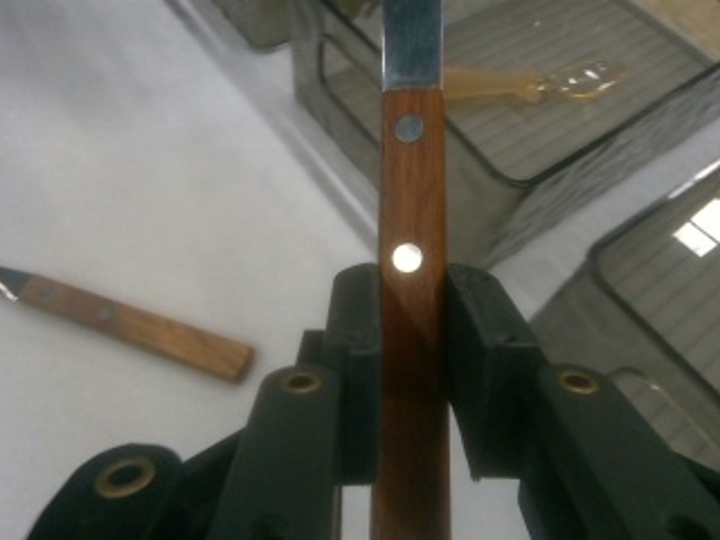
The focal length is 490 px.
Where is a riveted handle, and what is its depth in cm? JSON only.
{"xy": [185, 343], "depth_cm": 19.6}
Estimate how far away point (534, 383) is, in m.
0.068
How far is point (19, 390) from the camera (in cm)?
19.2
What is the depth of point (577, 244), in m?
0.247
